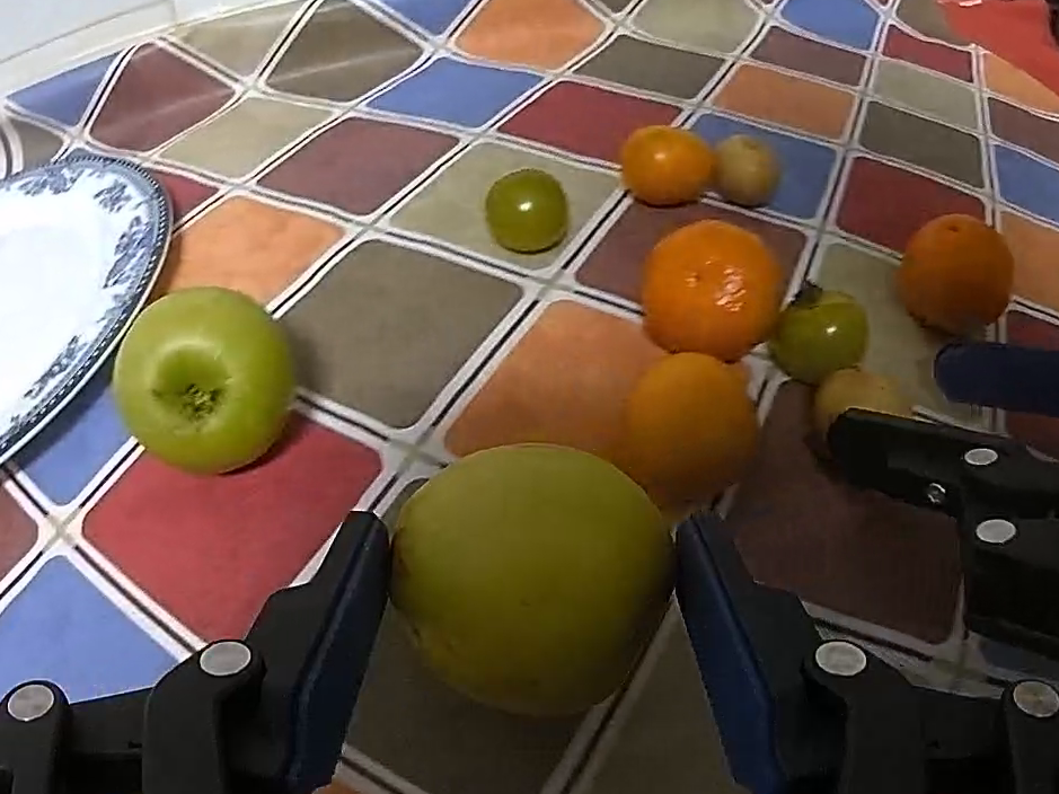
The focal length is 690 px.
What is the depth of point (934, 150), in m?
0.294
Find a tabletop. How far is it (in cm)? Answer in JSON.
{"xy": [371, 307], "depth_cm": 21.9}
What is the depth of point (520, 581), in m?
0.096
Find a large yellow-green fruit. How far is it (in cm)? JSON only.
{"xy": [535, 578], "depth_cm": 9.6}
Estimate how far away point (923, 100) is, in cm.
33.4
